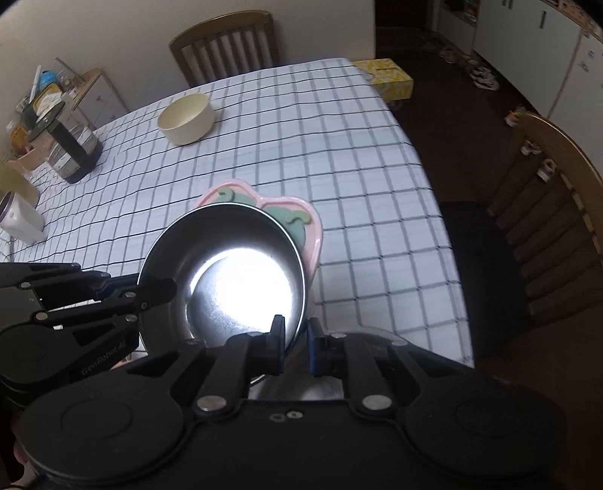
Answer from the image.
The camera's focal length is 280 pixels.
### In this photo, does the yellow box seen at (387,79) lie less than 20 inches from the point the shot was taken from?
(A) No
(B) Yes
A

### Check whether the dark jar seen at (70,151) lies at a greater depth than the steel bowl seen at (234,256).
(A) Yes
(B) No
A

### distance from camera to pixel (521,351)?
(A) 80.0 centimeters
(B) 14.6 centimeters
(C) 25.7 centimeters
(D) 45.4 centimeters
A

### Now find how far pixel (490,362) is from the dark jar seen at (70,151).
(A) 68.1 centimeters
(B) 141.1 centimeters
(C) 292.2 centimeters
B

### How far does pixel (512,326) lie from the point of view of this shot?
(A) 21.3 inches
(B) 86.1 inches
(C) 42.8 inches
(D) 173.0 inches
A

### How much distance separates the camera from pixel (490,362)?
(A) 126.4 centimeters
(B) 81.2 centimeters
B

